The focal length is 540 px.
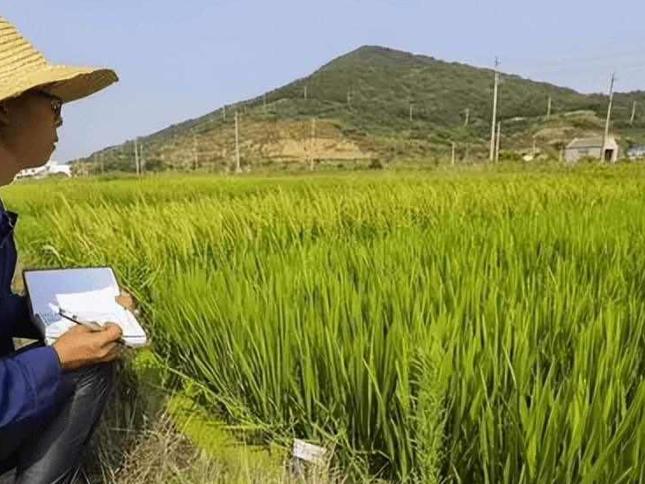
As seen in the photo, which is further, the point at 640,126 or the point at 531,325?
the point at 640,126

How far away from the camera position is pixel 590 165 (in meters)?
18.8

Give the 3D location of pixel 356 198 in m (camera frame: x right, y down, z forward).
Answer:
(0.26, -0.33, 4.16)

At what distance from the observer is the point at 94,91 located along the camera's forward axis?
1.23 metres

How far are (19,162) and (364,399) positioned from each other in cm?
91

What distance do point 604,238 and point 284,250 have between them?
150 cm

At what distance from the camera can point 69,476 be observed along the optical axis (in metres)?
1.22

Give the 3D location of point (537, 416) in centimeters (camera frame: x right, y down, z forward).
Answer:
(35, 29, 91)

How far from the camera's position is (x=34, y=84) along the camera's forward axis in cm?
95

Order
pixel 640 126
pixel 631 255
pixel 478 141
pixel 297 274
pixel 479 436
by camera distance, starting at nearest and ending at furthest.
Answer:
pixel 479 436
pixel 297 274
pixel 631 255
pixel 478 141
pixel 640 126

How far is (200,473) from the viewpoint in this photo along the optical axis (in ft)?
4.14

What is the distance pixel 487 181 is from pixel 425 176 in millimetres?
3508

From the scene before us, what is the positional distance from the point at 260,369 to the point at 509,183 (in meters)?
5.29

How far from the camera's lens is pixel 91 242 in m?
2.88

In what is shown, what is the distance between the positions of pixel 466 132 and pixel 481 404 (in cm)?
7255

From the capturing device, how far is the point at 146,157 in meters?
61.6

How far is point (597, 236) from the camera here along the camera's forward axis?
8.81ft

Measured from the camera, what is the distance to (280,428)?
1.37 metres

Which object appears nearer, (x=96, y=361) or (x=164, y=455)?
(x=96, y=361)

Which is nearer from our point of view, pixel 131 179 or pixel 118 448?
pixel 118 448

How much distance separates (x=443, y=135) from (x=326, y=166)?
119 ft

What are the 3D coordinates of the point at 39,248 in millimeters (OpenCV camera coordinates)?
(-1954, 45, 3646)

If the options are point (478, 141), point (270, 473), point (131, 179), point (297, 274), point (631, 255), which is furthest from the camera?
point (478, 141)
